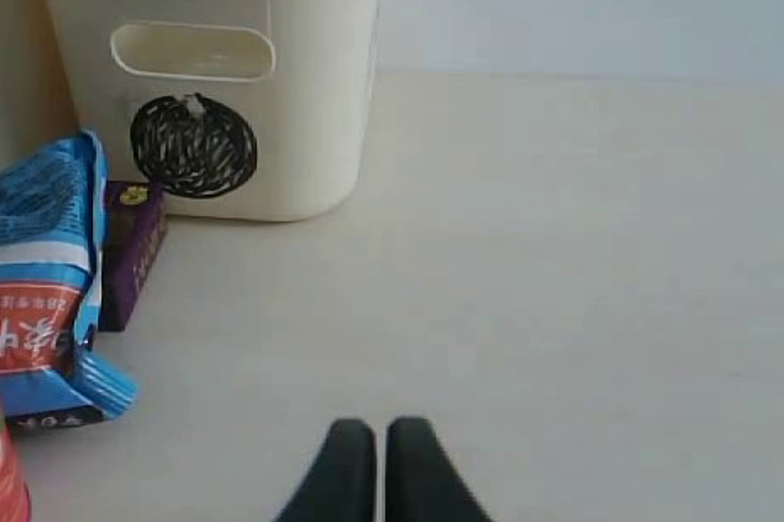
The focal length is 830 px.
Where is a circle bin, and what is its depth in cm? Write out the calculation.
Pixel: (217, 22)
Edges: (63, 52), (374, 52)
Size in the image = 374 − 63 = 311 px
Physical size ≈ 15.8 cm
Distance = focal length × physical size / size in the image = 830 × 15.8 / 311 = 42.2 cm
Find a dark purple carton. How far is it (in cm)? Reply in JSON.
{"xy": [134, 203], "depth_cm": 43.1}
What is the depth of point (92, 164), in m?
0.366
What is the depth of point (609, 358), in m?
0.392
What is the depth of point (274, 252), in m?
0.452
